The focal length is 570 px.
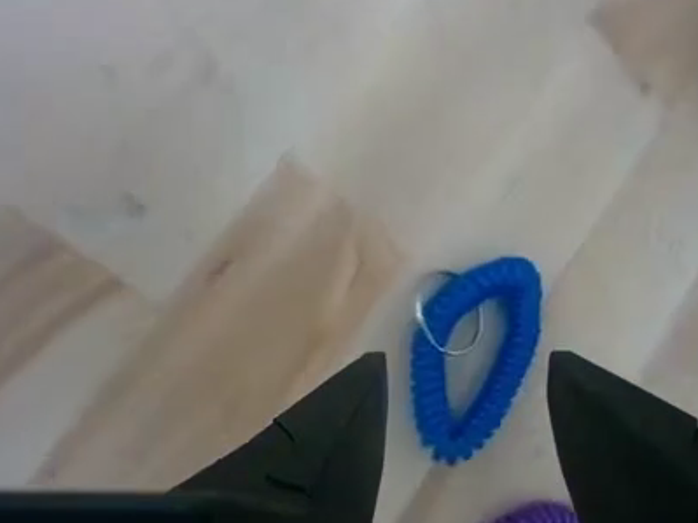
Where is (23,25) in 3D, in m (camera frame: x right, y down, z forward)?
(-0.070, -0.051, 0.133)

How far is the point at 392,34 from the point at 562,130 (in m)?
0.06

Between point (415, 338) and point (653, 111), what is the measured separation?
4.25 inches

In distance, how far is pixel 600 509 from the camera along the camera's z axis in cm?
7.9

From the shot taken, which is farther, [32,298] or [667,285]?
[667,285]

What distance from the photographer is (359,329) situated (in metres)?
0.15

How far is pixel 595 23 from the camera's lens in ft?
0.55

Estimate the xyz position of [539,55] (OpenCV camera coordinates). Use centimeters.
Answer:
(5.6, -6.1, 16.2)

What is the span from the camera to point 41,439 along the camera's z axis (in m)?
0.14

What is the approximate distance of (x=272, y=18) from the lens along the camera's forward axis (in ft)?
0.47

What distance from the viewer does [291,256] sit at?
0.491 feet

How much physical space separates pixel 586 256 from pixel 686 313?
0.05 metres

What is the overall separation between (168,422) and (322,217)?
0.209ft

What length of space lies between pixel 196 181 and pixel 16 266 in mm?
43

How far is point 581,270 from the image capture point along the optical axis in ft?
0.56

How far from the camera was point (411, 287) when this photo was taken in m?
0.16

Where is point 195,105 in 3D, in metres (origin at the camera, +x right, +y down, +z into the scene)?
(-0.036, -0.037, 0.142)

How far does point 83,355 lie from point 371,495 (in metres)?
0.09

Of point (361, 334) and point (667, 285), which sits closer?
point (361, 334)

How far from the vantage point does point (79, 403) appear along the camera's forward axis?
0.14m
